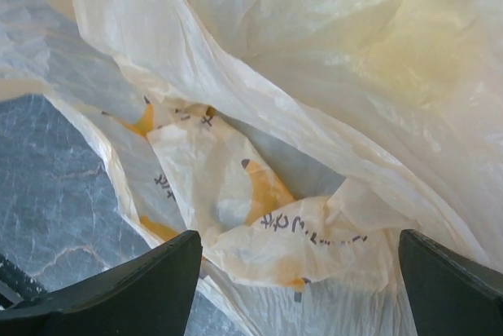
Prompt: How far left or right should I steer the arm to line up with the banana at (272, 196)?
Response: 1.7cm to the left, roughly.

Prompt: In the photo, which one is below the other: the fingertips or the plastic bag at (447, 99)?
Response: In the photo, the fingertips are below the plastic bag at (447, 99).

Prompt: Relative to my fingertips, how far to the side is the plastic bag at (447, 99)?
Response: I'd say 8.3cm to the right.

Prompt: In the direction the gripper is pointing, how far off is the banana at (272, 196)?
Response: 5.4cm more.

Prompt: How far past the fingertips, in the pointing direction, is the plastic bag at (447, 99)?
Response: Close to 8.7cm.

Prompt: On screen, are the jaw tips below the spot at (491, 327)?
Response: No.

